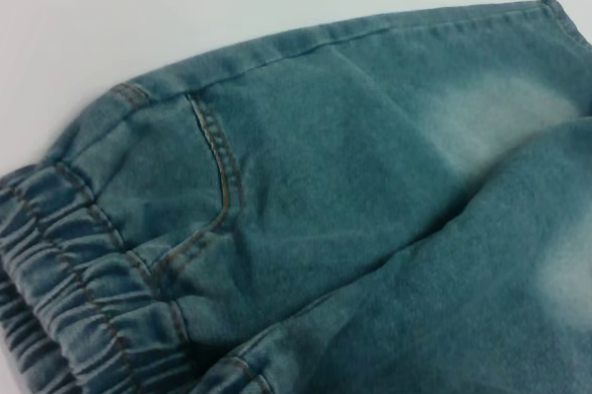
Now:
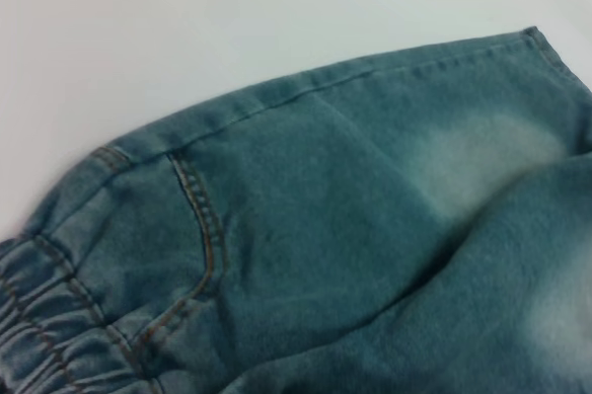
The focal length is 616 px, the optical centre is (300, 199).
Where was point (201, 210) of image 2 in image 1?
[218, 150]
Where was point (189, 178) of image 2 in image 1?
[206, 119]
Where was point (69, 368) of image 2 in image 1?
[88, 287]
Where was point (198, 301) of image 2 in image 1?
[215, 234]
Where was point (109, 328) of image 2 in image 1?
[129, 253]
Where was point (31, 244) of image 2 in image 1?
[53, 170]
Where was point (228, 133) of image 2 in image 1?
[246, 78]
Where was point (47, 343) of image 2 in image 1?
[67, 264]
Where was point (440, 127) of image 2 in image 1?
[456, 85]
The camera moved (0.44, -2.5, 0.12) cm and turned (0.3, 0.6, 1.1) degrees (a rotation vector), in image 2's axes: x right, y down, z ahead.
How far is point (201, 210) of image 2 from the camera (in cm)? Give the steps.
Same point in image 1: (218, 150)
Lens distortion: small
Corrected for the turn = (218, 150) rotated by (-0.3, -0.6, -1.1) degrees = (211, 155)
Disparity in y = 155 - 210 = -55 px
Pixels from centre = 155 - 199 = -44 px
Depth = (focal length * move down - pixels from centre * move ahead) / disparity = (616 * (-2.5) - (-44) * 0.12) / (-55) = (-1540 - (-5.28)) / (-55) = -1534.72 / (-55) = 27.9 cm
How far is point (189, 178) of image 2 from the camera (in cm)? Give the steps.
Same point in image 1: (206, 119)
Lens distortion: small
Corrected for the turn = (206, 119) rotated by (-0.3, -0.6, -1.1) degrees = (198, 124)
Disparity in y = 124 - 178 = -54 px
Pixels from centre = 124 - 199 = -75 px
Depth = (focal length * move down - pixels from centre * move ahead) / disparity = (616 * (-2.5) - (-75) * 0.12) / (-54) = (-1540 - (-9)) / (-54) = -1531 / (-54) = 28.4 cm
